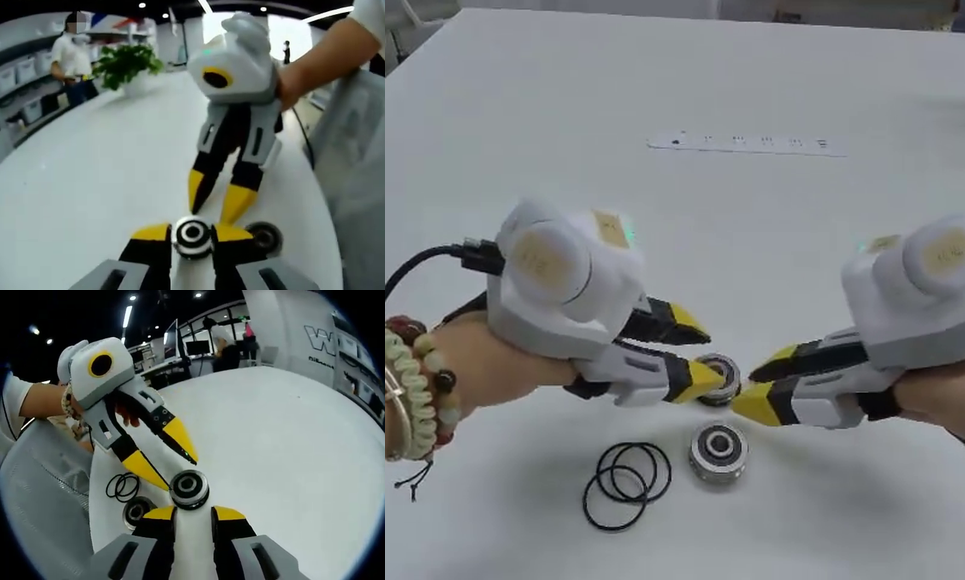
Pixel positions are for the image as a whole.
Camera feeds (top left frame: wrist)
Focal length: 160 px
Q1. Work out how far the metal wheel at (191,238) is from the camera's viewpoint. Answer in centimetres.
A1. 12.1cm

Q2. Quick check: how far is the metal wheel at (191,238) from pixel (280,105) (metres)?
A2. 0.143m

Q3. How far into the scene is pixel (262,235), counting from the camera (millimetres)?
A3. 114mm

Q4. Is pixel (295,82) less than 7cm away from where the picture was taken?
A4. no

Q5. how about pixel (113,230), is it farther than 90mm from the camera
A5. yes

